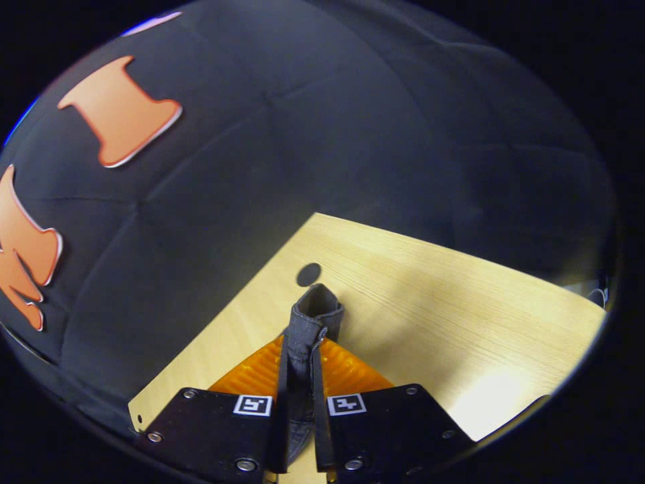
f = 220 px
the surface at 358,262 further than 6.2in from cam Yes.
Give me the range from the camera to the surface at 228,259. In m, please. Somewhere near 0.396m.
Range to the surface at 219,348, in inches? It's about 12.7in away.
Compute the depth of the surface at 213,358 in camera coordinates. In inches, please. Somewhere near 12.1in.
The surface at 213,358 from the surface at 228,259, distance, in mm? Roughly 229mm.
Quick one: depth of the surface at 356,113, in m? The camera is 0.392m from the surface at 356,113.
